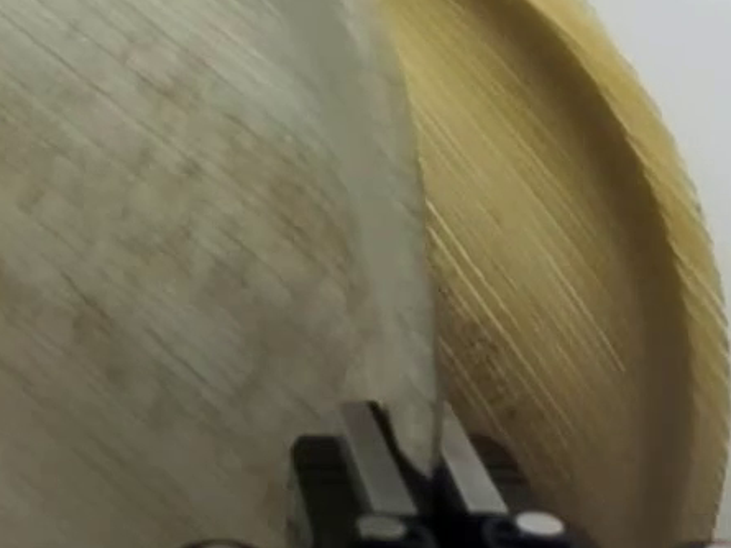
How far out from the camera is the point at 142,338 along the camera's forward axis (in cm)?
21.8

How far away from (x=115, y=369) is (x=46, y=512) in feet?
0.128

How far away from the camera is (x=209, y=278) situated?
0.210 m

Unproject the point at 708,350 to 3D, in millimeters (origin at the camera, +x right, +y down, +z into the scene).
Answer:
(63, 15, 227)

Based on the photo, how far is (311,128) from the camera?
7.67 inches

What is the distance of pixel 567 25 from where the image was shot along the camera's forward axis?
23.1 cm

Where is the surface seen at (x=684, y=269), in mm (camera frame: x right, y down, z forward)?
(58, 0, 225)

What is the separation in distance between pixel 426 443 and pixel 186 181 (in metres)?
0.081

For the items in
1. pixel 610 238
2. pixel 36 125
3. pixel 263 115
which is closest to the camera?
pixel 263 115

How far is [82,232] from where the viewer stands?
0.221m

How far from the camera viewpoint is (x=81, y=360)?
22.6cm

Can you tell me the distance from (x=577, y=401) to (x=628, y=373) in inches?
0.52

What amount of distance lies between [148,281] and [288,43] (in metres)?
0.054

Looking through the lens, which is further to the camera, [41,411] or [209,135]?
[41,411]

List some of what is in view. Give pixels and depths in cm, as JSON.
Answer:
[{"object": "deep wooden plate", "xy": [59, 196], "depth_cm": 22.2}, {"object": "stacked wooden plates", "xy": [565, 196], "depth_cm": 24.9}]

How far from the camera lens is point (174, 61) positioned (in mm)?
207

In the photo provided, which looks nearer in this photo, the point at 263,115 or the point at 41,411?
the point at 263,115

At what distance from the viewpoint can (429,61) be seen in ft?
0.840
